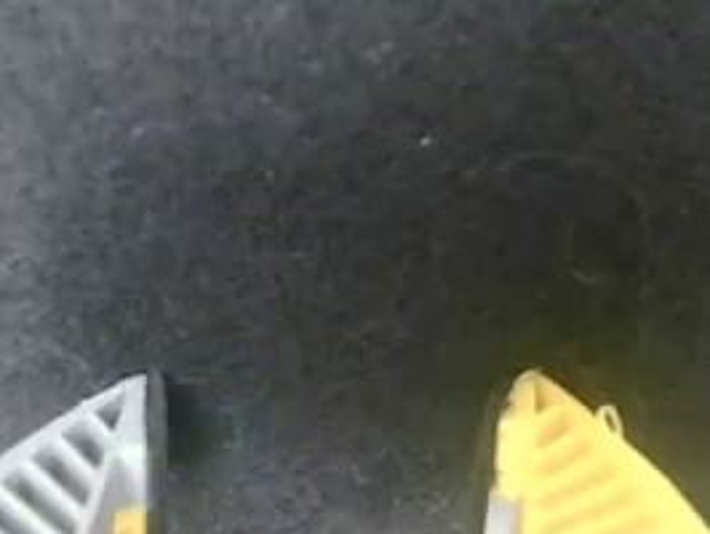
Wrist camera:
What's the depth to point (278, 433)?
6.3 inches.
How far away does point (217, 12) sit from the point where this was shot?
5.2 inches.
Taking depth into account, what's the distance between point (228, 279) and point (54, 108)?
1.2 inches.
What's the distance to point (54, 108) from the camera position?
5.4 inches.
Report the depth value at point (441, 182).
5.6 inches.
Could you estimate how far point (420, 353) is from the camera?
6.1 inches.
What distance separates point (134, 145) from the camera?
5.5 inches.
